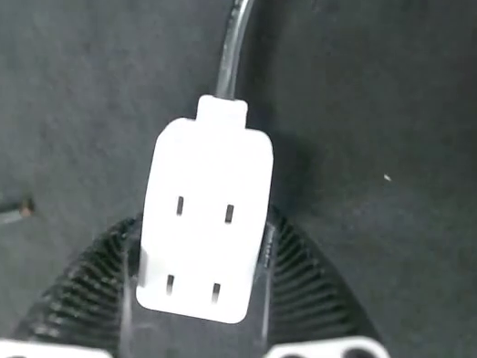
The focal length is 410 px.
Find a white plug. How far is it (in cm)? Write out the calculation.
Location: (208, 191)
Edge pixels: (187, 314), (224, 99)
Size in pixels = √((224 - 187)² + (314 - 99)²) = 218 px
True size ≈ 5.9 cm
Depth = focal length · true size / size in pixels = 410 · 5.9 / 218 = 11.1 cm
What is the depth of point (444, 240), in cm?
12.8
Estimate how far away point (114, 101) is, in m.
0.116
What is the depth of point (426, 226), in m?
0.126
